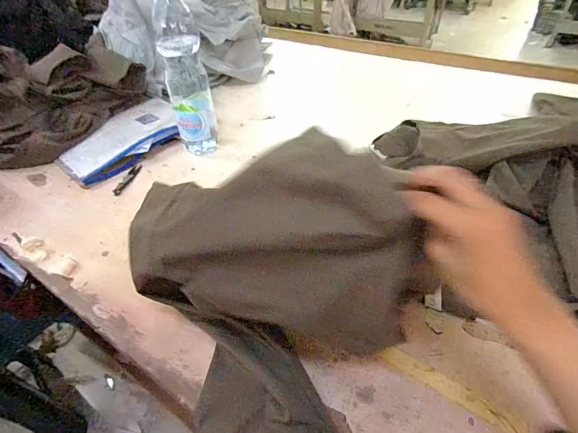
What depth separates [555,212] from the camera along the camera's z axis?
0.527 m

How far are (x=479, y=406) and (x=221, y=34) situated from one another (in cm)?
104.4

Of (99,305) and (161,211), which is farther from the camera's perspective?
(99,305)

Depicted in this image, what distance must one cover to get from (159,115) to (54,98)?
0.799 feet

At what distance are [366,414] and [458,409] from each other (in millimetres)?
100

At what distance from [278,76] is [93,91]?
1.793ft

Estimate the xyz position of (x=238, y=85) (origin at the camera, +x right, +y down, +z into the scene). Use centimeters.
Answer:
(-15.8, -41.1, 104.6)

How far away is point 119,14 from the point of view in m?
0.949

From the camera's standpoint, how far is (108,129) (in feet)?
2.623

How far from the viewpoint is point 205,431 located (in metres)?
0.367

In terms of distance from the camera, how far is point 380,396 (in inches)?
15.29

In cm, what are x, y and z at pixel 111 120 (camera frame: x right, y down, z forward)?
(-44.5, -24.0, 82.9)

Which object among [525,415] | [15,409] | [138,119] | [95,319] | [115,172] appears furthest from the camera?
[15,409]

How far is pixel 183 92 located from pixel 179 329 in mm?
452

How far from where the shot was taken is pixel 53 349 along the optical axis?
1187 millimetres

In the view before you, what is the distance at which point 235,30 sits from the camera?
3.297 feet

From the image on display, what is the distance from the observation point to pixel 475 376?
15.74 inches

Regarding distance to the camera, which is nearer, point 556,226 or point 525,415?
point 525,415

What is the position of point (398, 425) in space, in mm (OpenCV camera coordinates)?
(116, 222, 366)

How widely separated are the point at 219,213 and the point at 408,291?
288 millimetres

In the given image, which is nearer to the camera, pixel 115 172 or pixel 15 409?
pixel 115 172

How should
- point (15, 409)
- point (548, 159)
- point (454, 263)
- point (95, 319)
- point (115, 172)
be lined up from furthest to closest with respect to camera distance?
point (15, 409), point (115, 172), point (548, 159), point (95, 319), point (454, 263)

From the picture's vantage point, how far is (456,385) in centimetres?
39.3
